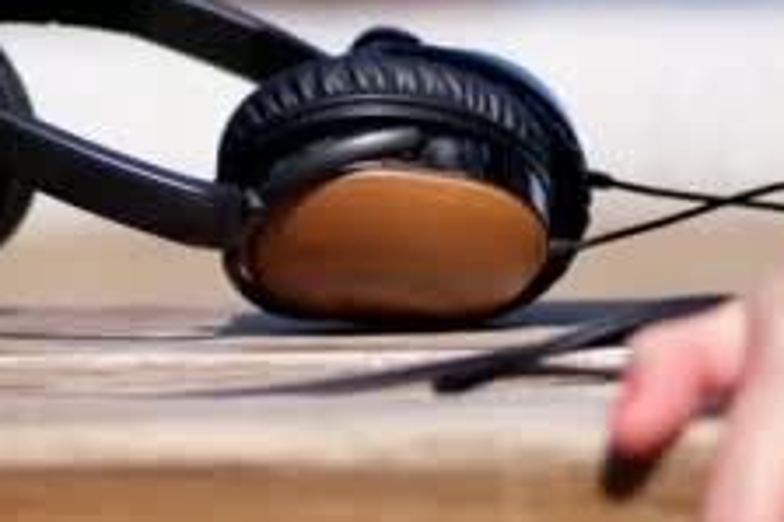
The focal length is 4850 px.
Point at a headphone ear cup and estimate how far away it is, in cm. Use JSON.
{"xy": [400, 204], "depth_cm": 119.1}
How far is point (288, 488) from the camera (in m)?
0.938
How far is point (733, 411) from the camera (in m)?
0.913
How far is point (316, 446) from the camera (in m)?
0.935
